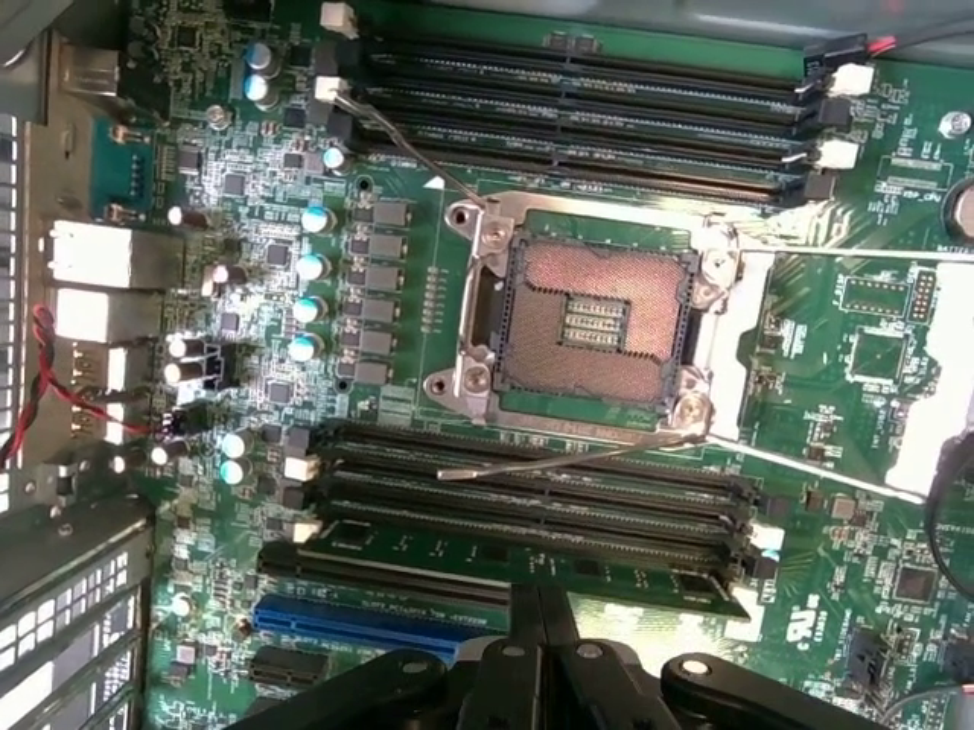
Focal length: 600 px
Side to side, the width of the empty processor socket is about 0.057 meters.
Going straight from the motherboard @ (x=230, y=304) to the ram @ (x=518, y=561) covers 0.129 meters.
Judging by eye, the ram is 0.192 meters from the camera.
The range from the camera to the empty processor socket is 0.196 meters.
